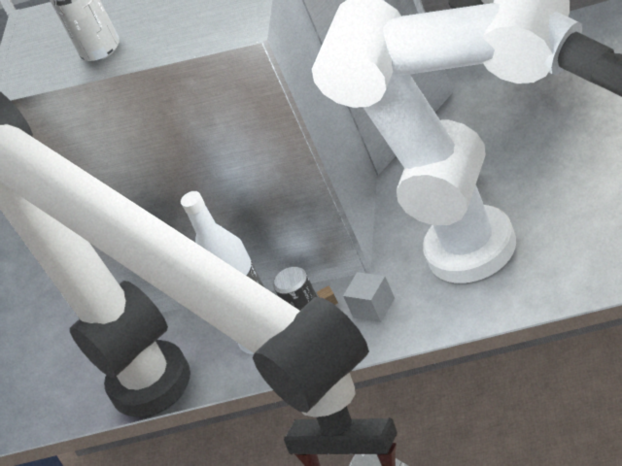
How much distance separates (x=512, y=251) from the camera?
3.037 meters

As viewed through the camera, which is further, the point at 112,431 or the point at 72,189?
the point at 112,431

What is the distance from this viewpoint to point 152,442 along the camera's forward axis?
4.326m

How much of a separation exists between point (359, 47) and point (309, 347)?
487 mm

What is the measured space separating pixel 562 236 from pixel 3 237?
3.366ft

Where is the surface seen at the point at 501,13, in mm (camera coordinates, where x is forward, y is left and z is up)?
(2799, -265, 307)

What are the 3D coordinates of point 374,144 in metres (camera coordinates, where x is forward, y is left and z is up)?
(3.247, -0.103, 0.144)

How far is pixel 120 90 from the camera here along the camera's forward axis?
2896 millimetres

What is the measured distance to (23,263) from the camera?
3.425m

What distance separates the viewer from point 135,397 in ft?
9.988

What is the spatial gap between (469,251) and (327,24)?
16.35 inches

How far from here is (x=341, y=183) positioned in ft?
10.020

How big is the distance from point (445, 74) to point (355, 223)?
386 millimetres

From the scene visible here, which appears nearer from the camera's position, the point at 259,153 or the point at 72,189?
the point at 72,189

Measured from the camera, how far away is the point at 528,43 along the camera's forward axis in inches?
109.48

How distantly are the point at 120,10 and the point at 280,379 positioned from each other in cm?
74.8

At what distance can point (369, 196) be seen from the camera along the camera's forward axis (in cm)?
320.7

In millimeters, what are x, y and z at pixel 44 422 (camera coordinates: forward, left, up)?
(3125, 416, -296)

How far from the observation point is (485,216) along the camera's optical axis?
301.6 cm

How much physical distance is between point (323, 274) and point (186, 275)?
552 mm
